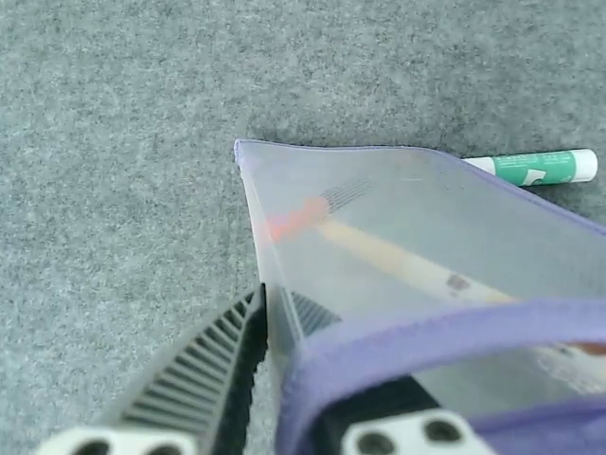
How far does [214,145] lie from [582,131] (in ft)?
0.792

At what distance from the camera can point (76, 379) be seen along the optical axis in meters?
0.278

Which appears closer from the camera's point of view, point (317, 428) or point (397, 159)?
point (317, 428)

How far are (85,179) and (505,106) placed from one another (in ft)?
0.936

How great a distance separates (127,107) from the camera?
298mm

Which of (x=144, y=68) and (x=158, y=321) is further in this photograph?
(x=144, y=68)

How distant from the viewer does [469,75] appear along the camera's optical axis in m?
0.286

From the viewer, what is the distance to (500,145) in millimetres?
279

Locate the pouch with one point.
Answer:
(407,238)

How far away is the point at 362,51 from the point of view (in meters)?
0.293

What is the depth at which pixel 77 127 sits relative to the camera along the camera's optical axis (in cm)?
29.8

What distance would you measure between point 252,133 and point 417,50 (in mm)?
125

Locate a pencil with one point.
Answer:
[398, 259]

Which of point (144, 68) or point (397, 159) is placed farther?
point (144, 68)

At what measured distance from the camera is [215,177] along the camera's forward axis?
0.945 ft

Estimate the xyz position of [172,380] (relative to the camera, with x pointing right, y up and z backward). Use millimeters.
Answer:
(-27, -32, -90)

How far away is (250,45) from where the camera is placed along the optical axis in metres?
0.298

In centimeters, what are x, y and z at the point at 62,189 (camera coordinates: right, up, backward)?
(-16.3, 2.6, -29.4)
